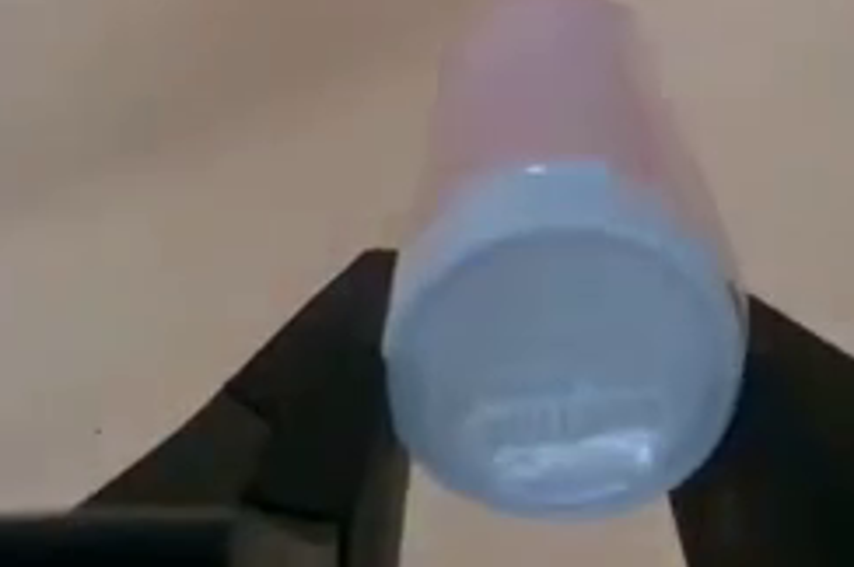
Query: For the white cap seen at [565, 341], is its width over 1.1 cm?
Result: yes
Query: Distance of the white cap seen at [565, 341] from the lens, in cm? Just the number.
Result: 8.1
